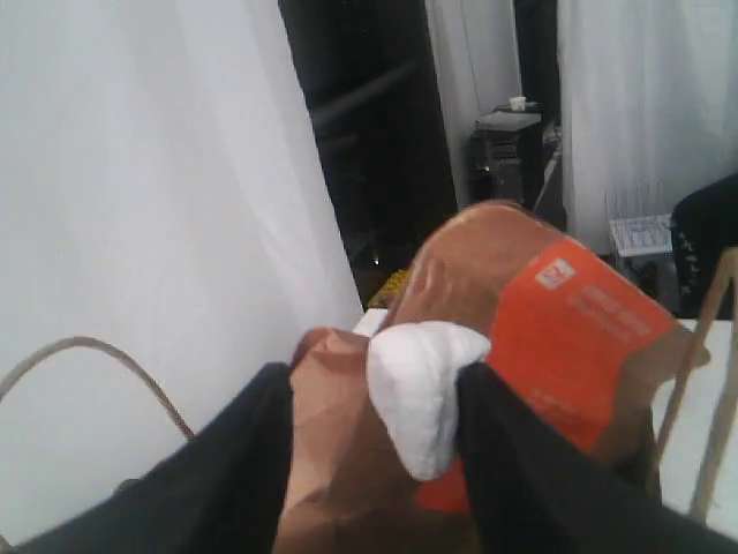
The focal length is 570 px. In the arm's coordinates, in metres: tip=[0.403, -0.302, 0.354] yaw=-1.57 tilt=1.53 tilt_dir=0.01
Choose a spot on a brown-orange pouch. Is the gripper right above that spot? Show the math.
Brown-orange pouch: pixel (565, 335)
Where the gripper would land: (375, 402)
Error right in the picture: about 0.050 m
Error up in the picture: about 0.043 m
Picture right, in the arm's axes = (cos(yaw), sin(yaw)) = (cos(-1.57), sin(-1.57)) = (0.001, -1.000)
Picture up, in the arm's axes = (-sin(yaw), cos(yaw)) = (1.000, 0.001)
Move = error right * picture right + error up * picture up = 0.050 * (0.001, -1.000) + 0.043 * (1.000, 0.001) = (0.043, -0.050) m
Goal = tip + move = (0.403, -0.302) + (0.043, -0.050) = (0.446, -0.352) m
Length of the move = sqrt(0.043^2 + (-0.050)^2) = 0.066 m
Lined up (within 0.02 m)? 0.066 >= 0.02, so no
